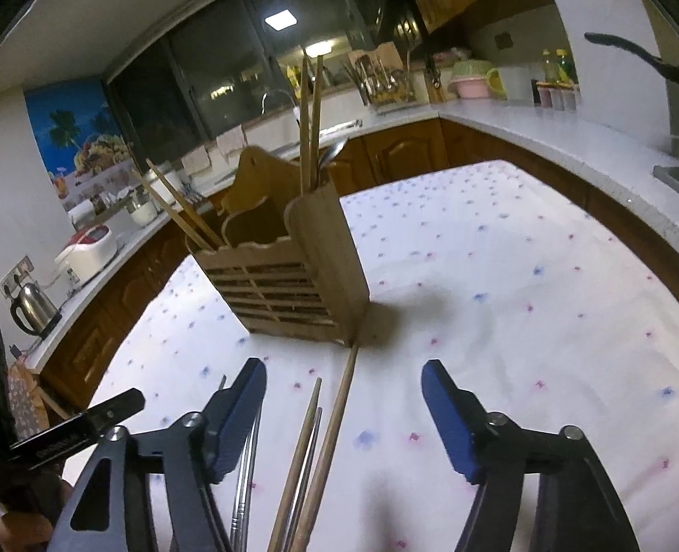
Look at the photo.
distance from camera to the wooden utensil holder at (290,276)? Reply in plain English.
Answer: Somewhere near 221mm.
How far from the camera would you say pixel (406,118) is? Reply in plain English.
Answer: 1067mm, roughly.
Does pixel (468,495) lie beyond 80mm of the camera?
Answer: Yes
